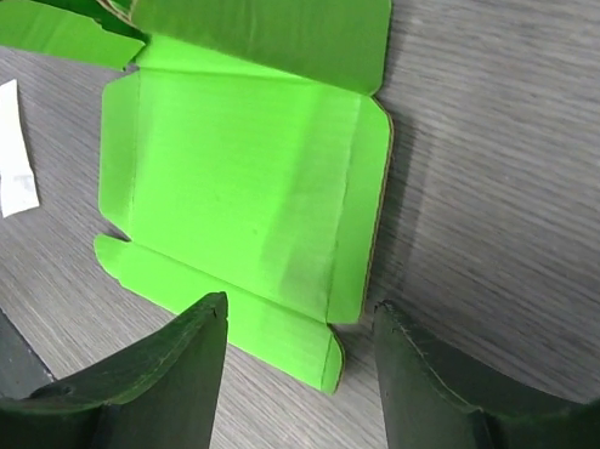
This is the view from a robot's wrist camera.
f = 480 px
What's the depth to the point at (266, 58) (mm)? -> 106mm.
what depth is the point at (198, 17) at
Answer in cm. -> 9cm.
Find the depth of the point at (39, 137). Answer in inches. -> 11in.
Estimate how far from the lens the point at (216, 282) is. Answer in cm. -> 19cm.
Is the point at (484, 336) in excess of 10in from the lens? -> No.
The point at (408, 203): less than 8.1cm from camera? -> No.
